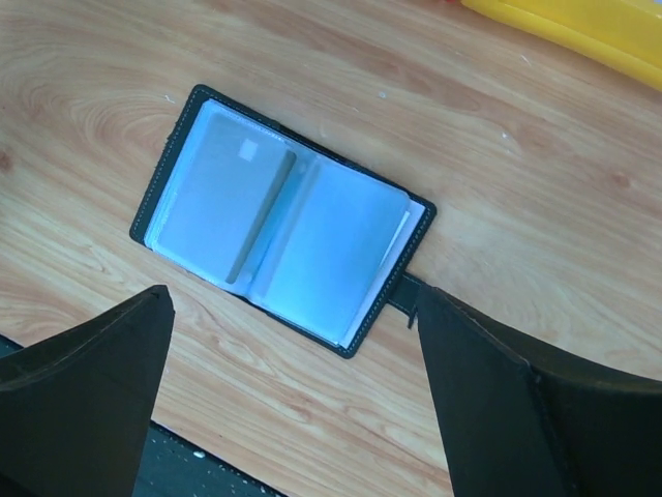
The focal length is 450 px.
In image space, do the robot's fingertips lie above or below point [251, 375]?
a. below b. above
b.
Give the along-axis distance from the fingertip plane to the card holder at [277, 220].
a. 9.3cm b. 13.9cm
a.
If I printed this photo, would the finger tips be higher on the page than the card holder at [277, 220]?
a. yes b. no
b.
